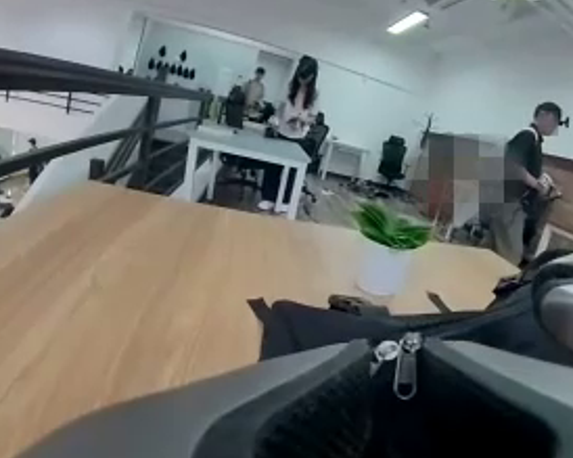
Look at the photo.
1. Range to the point at (251, 21)?
Options: 5.23 m | 7.86 m
5.23 m
2. Tell me the distance from the camera to the point at (260, 38).
Options: 5.33 m | 10.04 m
5.33 m
3. Which one is deeper in the image, the point at (348, 116) or the point at (337, 291)?
Options: the point at (348, 116) | the point at (337, 291)
the point at (348, 116)
4. what's the gap in depth from the point at (141, 321) to the point at (444, 289)
Options: 0.73 m | 0.38 m | 0.20 m
0.20 m
5. I need the actual distance from the point at (260, 38) to the point at (337, 291), not the on-screen one.
Options: 3.03 m | 11.95 m | 6.02 m
6.02 m
